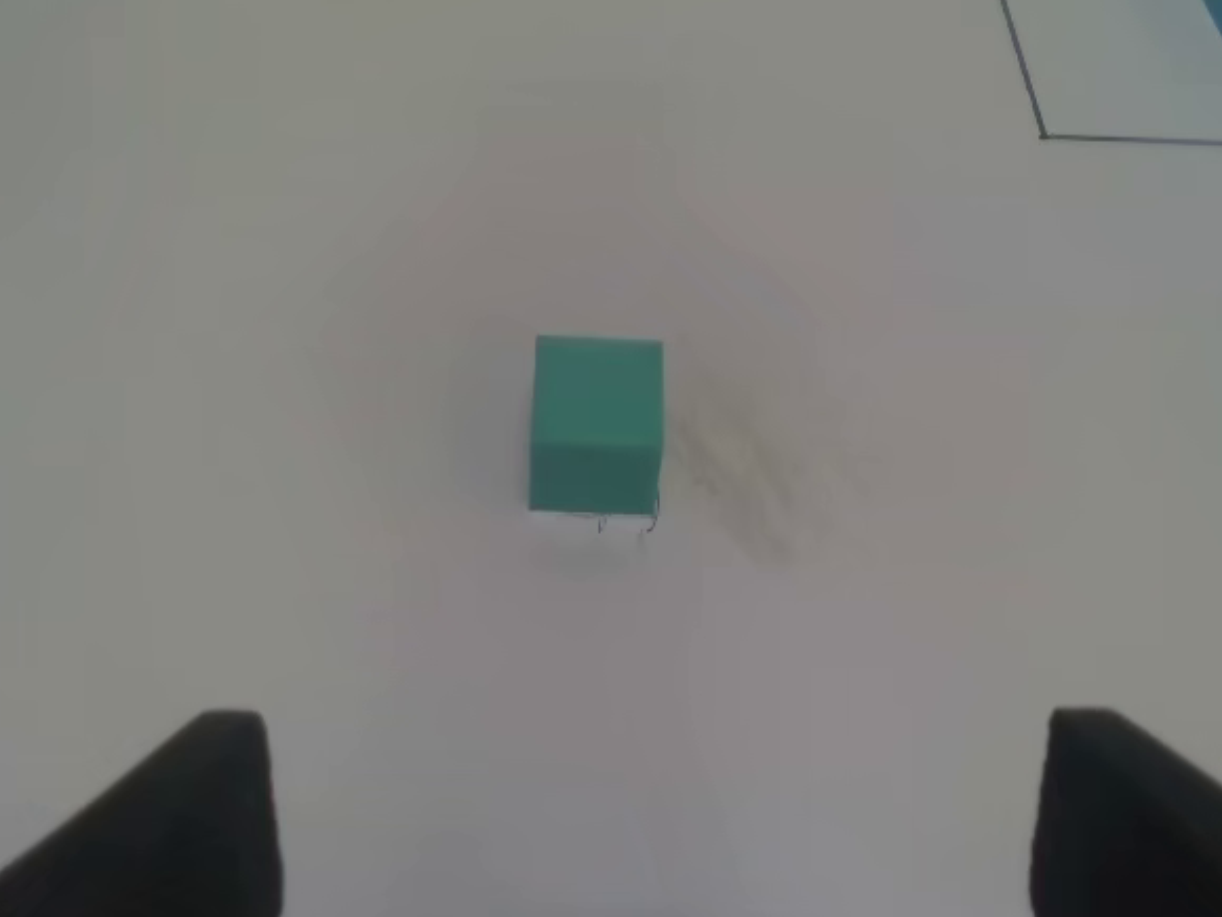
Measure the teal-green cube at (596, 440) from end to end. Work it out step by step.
Physical span ≈ 5.1 cm
Edge pixels: (594, 513), (600, 338)
Span in the image = √((600 - 594)² + (513 - 338)²) = 175 px
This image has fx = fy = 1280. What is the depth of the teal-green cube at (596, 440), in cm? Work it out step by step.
Depth = focal length · physical span / span in the image = 1280 · 5.1 / 175 = 37.3 cm
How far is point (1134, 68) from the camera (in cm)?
49.0
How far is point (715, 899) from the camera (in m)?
0.316
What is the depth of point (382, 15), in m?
0.497
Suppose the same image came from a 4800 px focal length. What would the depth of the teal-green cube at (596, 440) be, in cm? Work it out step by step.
Depth = focal length · physical span / span in the image = 4800 · 5.1 / 175 = 139.9 cm
